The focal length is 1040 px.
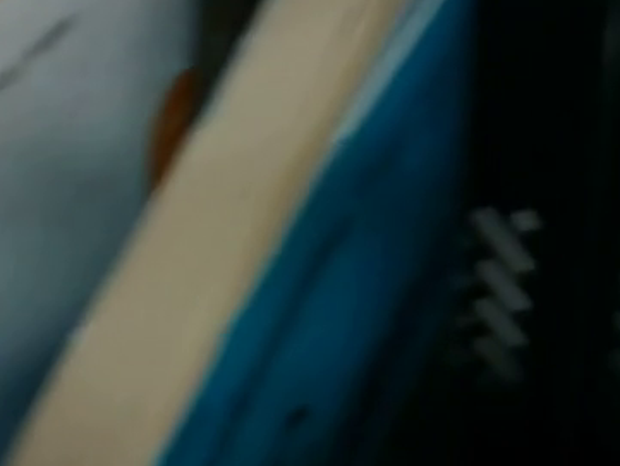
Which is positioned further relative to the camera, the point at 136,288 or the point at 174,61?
the point at 174,61

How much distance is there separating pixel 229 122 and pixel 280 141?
0.54 inches

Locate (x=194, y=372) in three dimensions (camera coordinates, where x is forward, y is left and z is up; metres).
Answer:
(0.180, 0.020, -0.024)

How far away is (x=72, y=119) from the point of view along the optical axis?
0.839ft

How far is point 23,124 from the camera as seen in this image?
0.240 metres

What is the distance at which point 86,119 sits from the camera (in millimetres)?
260

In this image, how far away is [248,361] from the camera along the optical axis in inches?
7.84

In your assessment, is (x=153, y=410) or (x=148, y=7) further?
(x=148, y=7)

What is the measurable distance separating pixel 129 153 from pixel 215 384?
0.107 m

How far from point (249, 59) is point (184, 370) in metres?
0.087

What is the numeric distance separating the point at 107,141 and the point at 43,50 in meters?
0.033

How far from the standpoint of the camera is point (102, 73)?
0.263 metres

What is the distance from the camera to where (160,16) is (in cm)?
28.0

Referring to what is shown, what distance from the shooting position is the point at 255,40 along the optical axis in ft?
0.798

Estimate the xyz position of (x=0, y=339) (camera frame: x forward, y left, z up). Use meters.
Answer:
(0.242, 0.074, -0.025)

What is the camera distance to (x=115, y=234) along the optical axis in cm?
27.7

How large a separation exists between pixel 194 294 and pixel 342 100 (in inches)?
2.51

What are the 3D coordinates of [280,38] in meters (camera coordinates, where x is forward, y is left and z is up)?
(0.241, 0.007, 0.044)

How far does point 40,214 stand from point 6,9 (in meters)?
0.048

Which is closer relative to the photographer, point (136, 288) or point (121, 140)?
point (136, 288)

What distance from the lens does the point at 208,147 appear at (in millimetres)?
219
